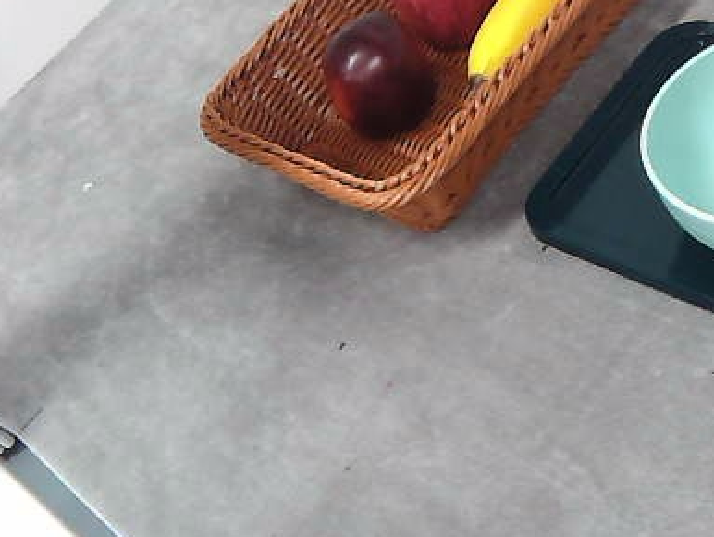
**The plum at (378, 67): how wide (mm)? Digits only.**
60

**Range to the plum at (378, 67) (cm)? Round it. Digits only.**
48

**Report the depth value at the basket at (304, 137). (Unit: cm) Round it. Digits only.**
54

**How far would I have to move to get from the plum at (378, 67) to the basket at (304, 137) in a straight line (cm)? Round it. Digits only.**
9

